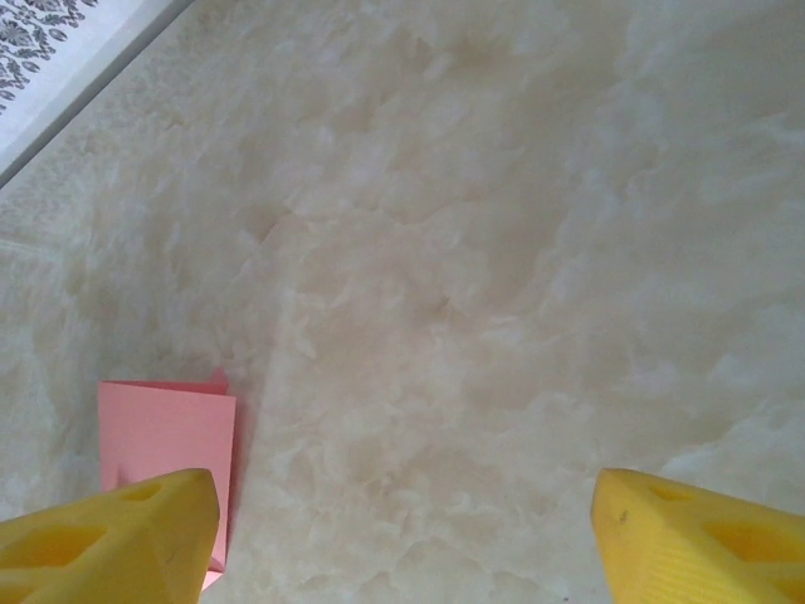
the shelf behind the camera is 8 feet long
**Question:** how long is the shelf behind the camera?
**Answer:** 8 feet

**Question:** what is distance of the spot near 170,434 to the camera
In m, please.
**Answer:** 0.299

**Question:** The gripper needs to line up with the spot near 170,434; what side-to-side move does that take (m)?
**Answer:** 0.141 left

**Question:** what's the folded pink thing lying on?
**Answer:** a beige marbled surface

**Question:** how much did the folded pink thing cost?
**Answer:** i can't tell its price from the photo.

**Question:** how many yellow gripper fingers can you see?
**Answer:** there are two yellow gripper fingers.

